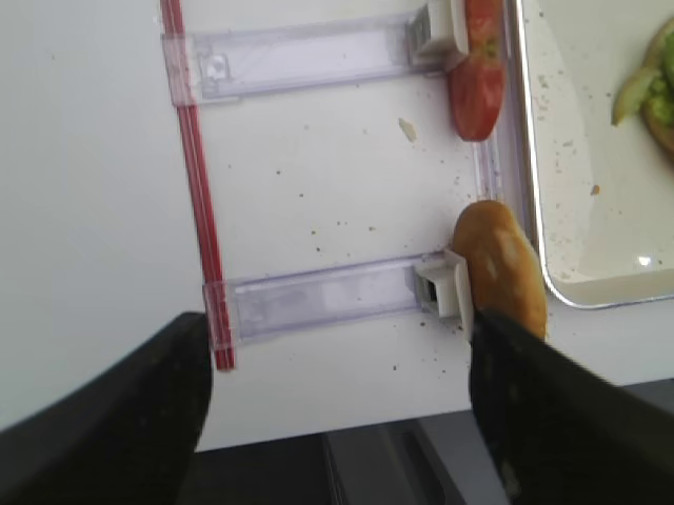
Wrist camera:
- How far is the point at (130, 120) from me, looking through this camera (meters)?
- ~0.287 m.
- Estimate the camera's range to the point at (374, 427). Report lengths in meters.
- ~0.320 m.
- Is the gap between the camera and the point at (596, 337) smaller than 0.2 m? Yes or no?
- No.
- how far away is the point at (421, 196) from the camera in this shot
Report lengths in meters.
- ~0.303 m.
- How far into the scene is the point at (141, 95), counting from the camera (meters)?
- ~0.286 m.
